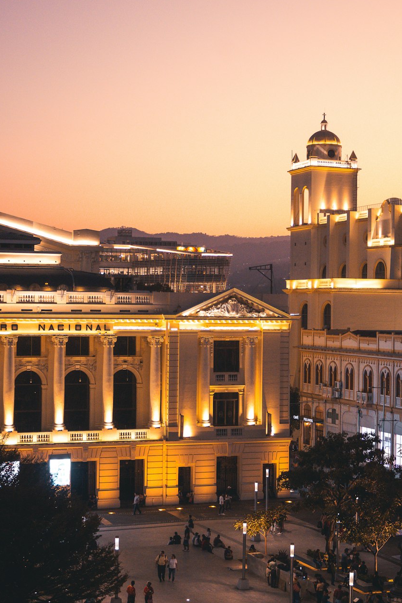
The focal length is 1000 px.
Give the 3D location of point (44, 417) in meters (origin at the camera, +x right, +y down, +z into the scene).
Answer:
(-10.59, 7.83, 67.70)

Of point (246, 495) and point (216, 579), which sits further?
point (246, 495)

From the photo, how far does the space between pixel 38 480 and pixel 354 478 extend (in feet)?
61.1

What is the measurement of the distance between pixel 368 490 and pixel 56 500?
16613mm

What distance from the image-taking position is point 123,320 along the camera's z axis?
6830 centimetres

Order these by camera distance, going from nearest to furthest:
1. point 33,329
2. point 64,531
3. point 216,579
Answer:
point 64,531, point 216,579, point 33,329

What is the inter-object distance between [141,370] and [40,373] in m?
7.11

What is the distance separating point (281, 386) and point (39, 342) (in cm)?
1721

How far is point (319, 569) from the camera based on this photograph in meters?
50.1

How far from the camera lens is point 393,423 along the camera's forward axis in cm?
6721

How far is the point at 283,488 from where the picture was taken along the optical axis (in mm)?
57718

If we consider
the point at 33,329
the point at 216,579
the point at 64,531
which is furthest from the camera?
the point at 33,329

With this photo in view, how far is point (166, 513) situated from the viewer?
64847mm

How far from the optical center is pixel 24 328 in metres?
66.0

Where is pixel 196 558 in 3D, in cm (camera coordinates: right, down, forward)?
(-26, 1385, 5406)

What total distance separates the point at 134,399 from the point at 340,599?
2907 cm

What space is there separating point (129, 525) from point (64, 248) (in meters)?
25.5

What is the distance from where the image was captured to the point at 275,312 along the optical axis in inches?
2773

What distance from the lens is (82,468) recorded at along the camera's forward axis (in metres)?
66.1

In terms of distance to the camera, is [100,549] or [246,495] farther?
[246,495]

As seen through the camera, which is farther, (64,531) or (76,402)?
(76,402)

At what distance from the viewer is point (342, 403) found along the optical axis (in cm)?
7547

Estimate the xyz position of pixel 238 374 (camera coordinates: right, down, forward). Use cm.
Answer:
(265, 511, 7017)
